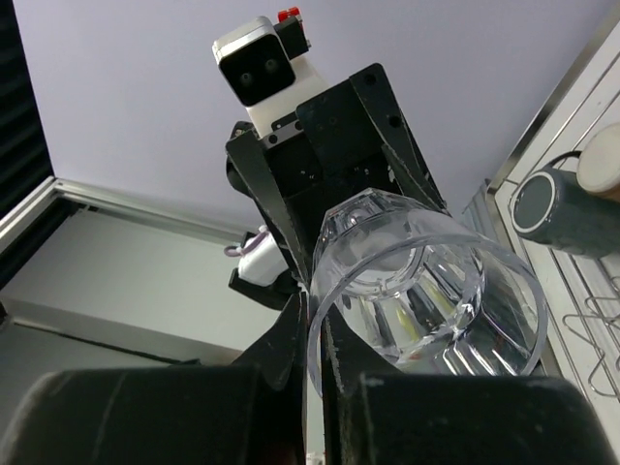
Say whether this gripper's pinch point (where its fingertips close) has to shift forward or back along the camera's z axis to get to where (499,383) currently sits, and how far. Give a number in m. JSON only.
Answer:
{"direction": "back", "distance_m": 0.116}

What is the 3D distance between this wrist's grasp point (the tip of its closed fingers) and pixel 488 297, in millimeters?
76

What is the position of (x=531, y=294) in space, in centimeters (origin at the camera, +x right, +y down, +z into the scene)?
(8.3, 2.2, 14.7)

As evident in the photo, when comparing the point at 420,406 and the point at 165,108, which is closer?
the point at 420,406

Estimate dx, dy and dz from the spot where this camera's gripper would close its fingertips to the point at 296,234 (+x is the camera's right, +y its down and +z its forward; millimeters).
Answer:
(-10, -20, 51)

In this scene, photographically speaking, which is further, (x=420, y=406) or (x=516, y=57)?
(x=516, y=57)

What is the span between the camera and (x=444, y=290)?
177 millimetres

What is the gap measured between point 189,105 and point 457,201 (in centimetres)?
57.9

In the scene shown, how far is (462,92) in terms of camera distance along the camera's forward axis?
65.4 centimetres

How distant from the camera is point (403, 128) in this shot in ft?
0.680

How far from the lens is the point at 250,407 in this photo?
37mm

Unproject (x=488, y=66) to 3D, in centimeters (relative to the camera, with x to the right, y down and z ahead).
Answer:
(28.0, -28.2, 61.9)

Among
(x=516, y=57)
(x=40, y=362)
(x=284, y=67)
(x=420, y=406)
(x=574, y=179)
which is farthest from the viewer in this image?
(x=40, y=362)

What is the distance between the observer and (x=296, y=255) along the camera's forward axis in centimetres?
19.0

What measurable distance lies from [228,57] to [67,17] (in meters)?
0.589

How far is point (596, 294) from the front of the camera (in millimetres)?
443

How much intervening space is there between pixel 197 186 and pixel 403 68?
495 mm

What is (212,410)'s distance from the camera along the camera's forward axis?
0.032 meters

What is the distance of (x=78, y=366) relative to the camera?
2483mm

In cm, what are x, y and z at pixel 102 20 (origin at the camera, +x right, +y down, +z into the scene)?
(-35.4, -35.8, 61.8)

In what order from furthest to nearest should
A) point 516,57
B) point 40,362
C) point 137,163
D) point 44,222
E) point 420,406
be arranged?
point 44,222
point 40,362
point 137,163
point 516,57
point 420,406

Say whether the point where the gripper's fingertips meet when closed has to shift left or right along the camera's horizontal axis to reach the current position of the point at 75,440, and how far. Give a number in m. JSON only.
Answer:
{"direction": "left", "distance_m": 0.018}

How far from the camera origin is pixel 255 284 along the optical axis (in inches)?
24.03

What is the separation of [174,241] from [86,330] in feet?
2.952

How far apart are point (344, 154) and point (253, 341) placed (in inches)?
99.64

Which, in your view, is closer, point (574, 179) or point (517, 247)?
point (574, 179)

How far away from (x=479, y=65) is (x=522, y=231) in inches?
13.22
